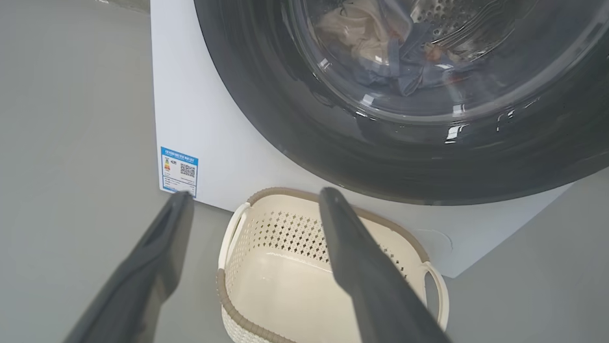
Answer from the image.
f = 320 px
Q: So how far away from us is the washing machine at (187, 110) in this picture?
A. 9.8 cm B. 20.5 cm C. 42.9 cm
A: C
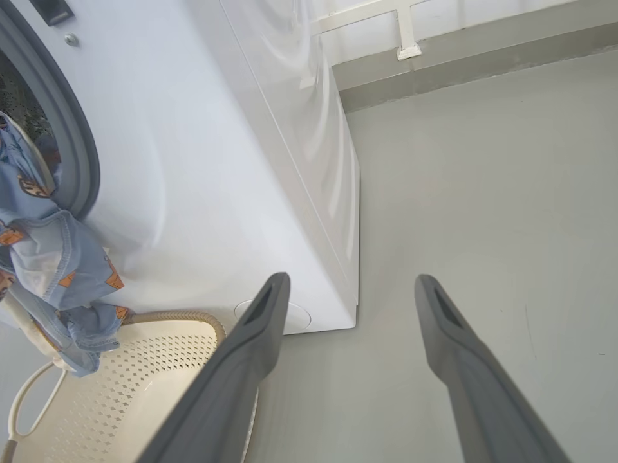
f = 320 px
Q: So how far away from us is the basket at (143, 386) in this picture?
A. 53.2 cm B. 106.5 cm
A: A
